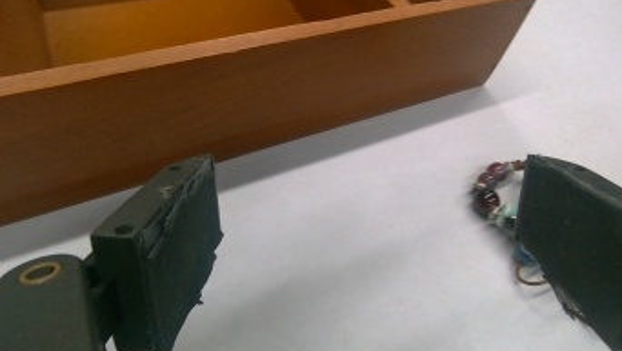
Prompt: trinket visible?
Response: Yep.

